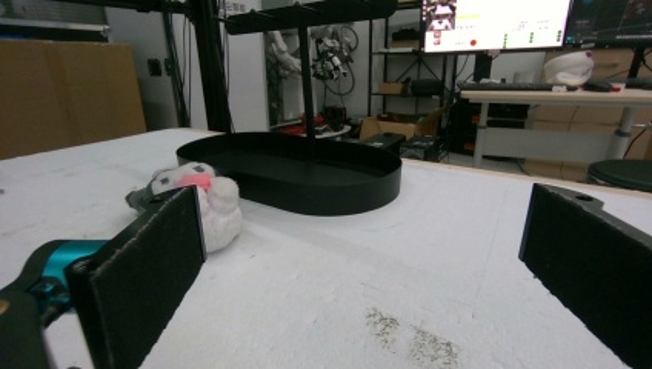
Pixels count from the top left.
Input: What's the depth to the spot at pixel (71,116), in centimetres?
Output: 166.0 centimetres.
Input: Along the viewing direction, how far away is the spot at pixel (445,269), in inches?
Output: 8.8 inches.
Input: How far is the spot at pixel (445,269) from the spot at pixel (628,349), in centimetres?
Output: 16.5 centimetres.
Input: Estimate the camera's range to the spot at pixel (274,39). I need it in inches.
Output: 110.9 inches.
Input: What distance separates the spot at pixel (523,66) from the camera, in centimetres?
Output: 242.9 centimetres.
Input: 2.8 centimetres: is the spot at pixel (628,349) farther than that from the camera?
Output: Yep.
